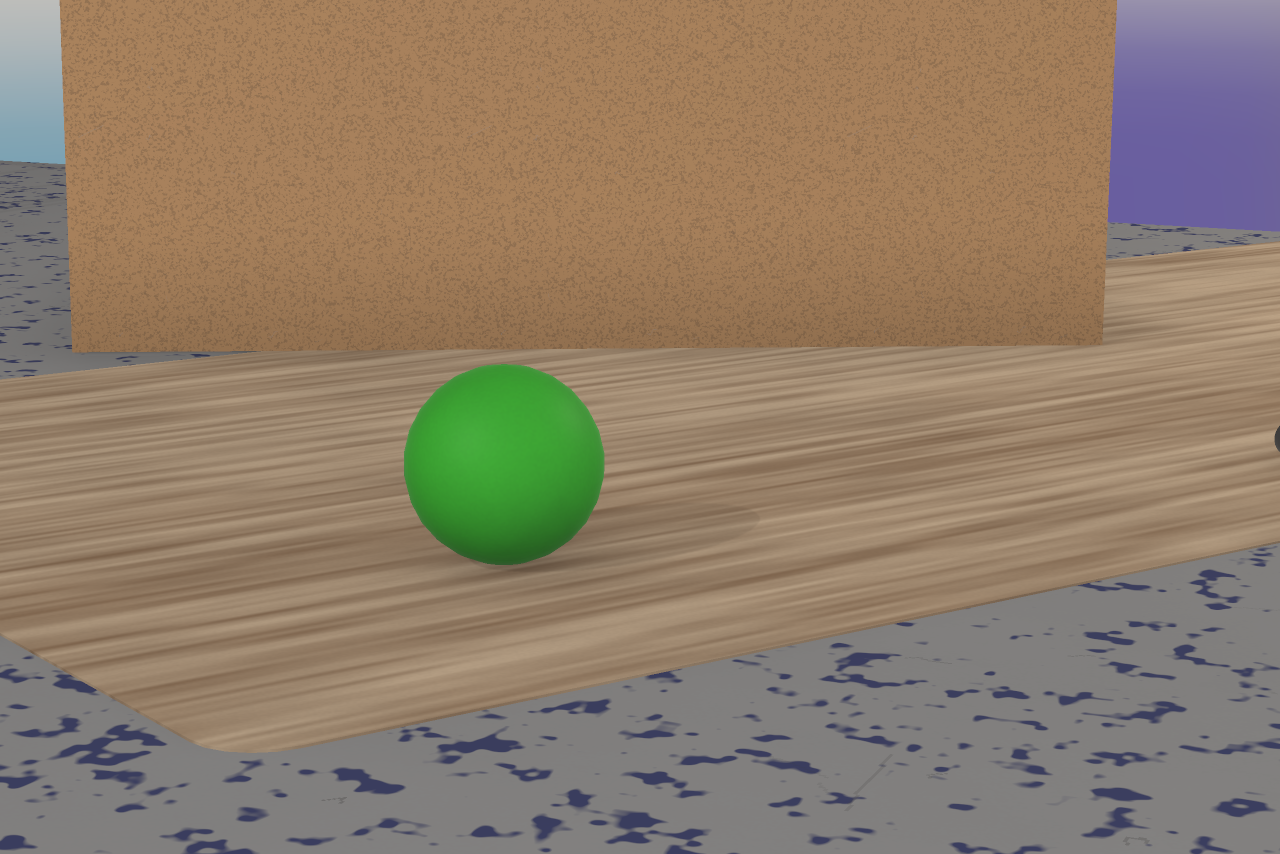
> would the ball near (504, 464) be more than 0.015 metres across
Yes.
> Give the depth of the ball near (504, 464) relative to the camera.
Approximately 0.495 metres.
